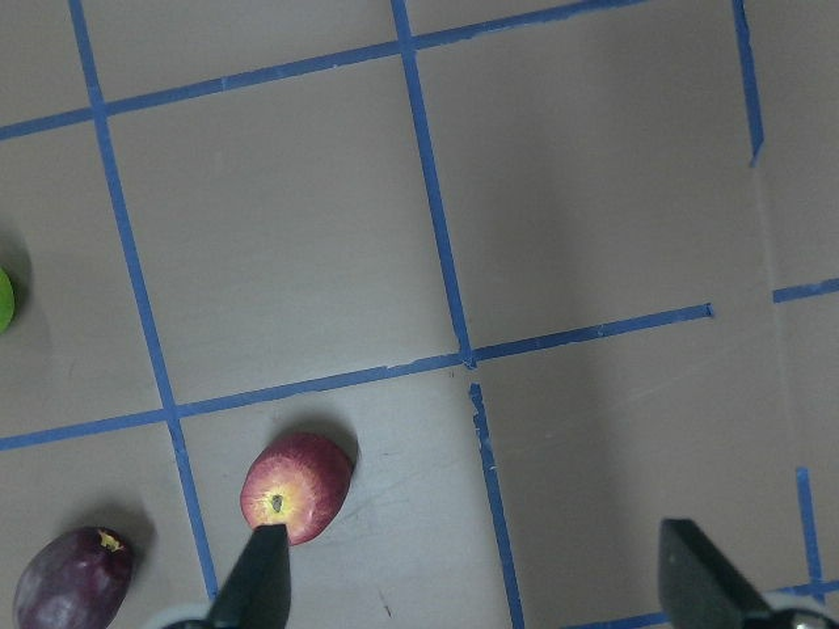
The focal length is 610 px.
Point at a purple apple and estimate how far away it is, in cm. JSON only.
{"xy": [74, 577], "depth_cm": 43.7}
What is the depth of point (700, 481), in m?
0.48
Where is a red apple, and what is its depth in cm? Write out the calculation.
Location: (295, 488)
Opposite edges: (253, 464), (341, 508)
Size in the image = √((341 - 253)² + (508 - 464)²) = 98 px
Actual size ≈ 7.0 cm
Depth = focal length · actual size / size in the image = 610 · 7.0 / 98 = 43.6 cm
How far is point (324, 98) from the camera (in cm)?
45.2
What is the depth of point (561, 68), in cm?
44.6
